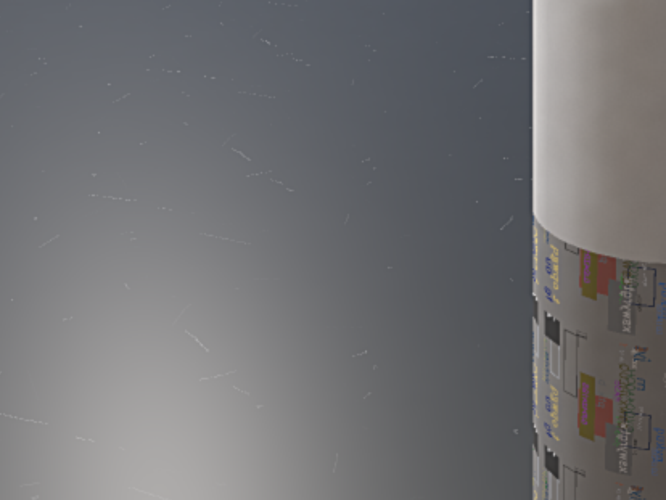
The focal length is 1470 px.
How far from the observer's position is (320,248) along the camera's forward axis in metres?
0.840

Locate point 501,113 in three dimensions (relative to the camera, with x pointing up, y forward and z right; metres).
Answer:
(0.097, 1.038, 0.119)

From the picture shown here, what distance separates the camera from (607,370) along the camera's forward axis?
455 millimetres

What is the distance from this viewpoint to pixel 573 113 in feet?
1.416

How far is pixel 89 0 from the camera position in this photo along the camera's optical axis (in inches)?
54.89

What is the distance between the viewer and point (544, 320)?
18.67 inches

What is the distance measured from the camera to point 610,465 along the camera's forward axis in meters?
0.468

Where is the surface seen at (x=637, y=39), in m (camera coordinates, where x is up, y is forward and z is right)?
(0.059, 0.409, 0.085)

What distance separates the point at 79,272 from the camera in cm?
82.8

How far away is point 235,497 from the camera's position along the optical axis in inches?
24.14

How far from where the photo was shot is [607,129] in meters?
0.424

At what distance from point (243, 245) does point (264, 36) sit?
1.446 feet

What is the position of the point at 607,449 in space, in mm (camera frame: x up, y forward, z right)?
(-63, 467, 87)
